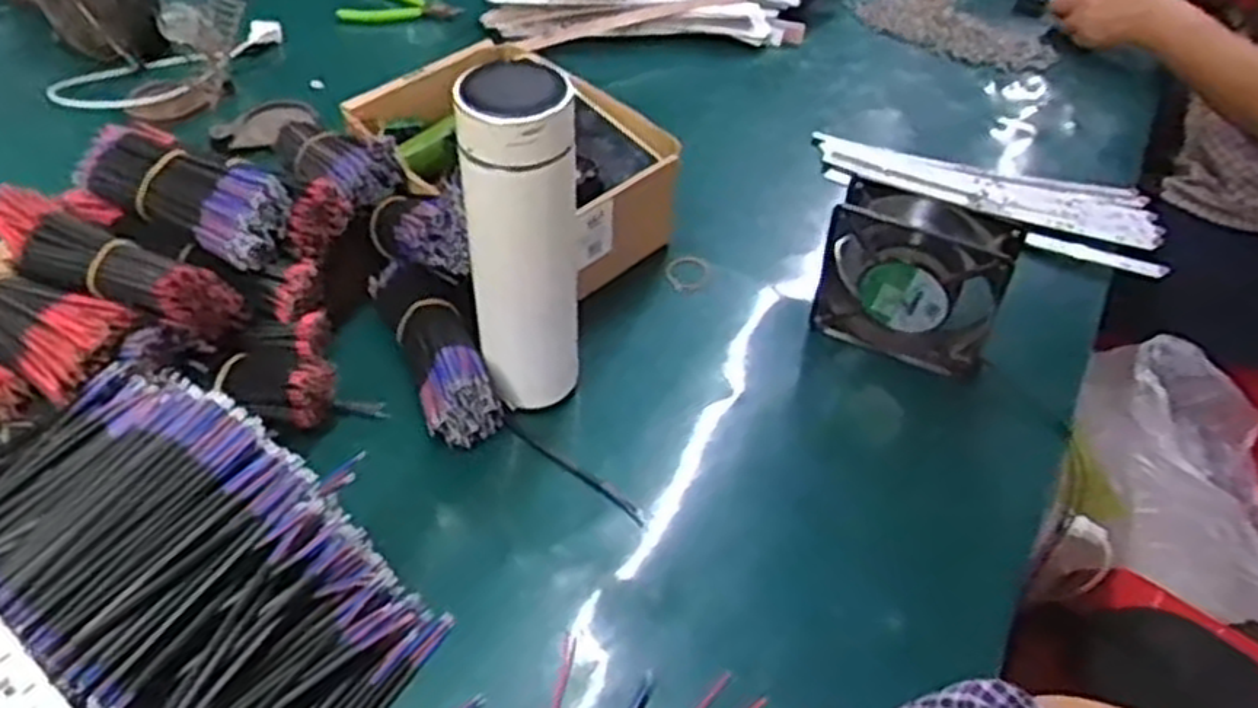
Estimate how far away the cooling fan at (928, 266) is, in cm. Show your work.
Edge pixels: (826, 240), (1002, 300)
True span: about 13.0 cm
Span in pixels = sqrt((1002 - 826)^2 + (300 - 240)^2) = 186 px
Focal length: about 990 px
Depth = focal length * true span / span in pixels = 990 * 13.0 / 186 = 69.2 cm
